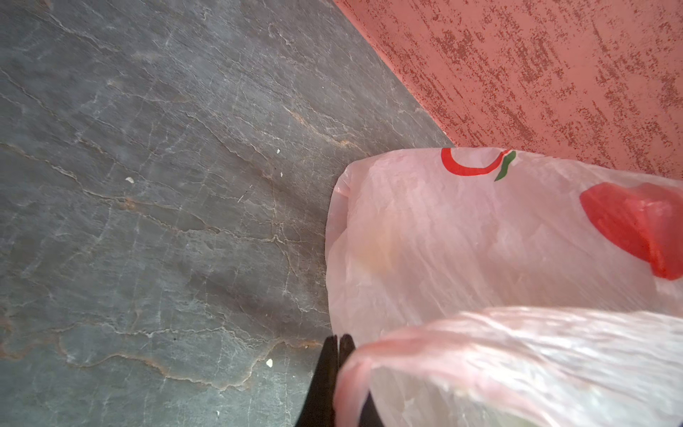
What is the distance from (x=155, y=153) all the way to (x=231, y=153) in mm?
66

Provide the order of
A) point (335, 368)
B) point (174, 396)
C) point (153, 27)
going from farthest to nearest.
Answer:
1. point (153, 27)
2. point (174, 396)
3. point (335, 368)

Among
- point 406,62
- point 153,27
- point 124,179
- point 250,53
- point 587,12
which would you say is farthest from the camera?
point 406,62

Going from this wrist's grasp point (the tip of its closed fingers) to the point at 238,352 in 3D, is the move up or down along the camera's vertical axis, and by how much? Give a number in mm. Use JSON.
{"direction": "down", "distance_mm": 62}

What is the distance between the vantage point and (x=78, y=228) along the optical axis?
0.17 meters

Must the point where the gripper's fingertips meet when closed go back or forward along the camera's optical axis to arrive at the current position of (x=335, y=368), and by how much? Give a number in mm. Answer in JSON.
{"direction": "back", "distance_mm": 19}

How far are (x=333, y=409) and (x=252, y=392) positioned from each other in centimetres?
18.5

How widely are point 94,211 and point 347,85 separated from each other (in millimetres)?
371

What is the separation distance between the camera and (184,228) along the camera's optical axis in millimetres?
212

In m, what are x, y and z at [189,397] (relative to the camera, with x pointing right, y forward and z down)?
(-0.113, 0.181, 0.131)

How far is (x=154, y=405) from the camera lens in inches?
6.67

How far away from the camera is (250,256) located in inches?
9.38

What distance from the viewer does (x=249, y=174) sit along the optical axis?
264 mm

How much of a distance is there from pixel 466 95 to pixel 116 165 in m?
0.62

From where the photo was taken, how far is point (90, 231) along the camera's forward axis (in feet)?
0.58

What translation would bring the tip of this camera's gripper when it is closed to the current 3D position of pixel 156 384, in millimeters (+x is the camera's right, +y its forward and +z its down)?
(-131, 79, 66)

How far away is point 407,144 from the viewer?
18.71 inches

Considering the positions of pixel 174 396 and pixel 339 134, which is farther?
pixel 339 134

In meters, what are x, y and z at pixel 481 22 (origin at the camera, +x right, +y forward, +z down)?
(0.265, 0.445, -0.330)

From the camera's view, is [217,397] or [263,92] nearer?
[217,397]

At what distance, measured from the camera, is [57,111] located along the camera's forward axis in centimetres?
18.7

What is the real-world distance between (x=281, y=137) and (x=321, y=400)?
282 mm

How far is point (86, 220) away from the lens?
0.582ft

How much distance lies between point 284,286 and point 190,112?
0.19 meters

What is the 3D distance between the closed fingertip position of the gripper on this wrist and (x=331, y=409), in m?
0.03

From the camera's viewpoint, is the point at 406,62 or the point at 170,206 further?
the point at 406,62

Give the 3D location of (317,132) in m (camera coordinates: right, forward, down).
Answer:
(-0.031, 0.342, -0.106)
